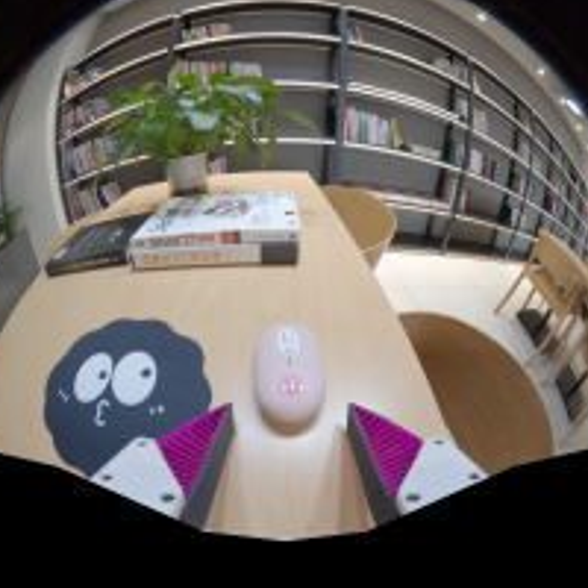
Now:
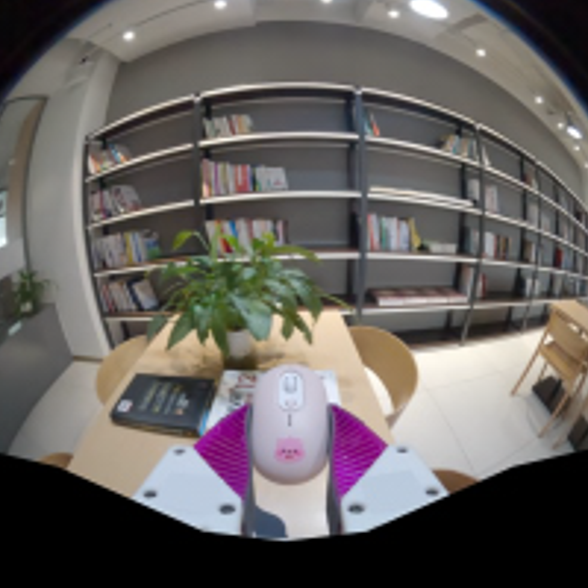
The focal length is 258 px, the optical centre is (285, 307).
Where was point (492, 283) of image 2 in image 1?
[476, 201]
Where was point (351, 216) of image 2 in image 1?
[329, 110]
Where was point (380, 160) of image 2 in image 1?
[363, 64]
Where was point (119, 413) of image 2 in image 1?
[53, 261]
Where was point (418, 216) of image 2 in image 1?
[401, 119]
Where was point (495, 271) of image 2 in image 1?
[480, 189]
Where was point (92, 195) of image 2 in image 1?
[66, 114]
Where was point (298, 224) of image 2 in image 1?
hidden
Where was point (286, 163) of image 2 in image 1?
[263, 60]
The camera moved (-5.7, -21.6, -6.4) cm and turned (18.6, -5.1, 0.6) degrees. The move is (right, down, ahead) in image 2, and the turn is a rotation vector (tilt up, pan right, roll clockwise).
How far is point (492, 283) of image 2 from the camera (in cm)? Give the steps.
Match in image 1: (476, 201)
Lens distortion: too large to triangulate
Estimated depth ≈ 210.2 cm
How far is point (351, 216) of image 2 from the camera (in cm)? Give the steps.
Match in image 1: (329, 110)
Lens distortion: too large to triangulate
Estimated depth ≈ 188.3 cm
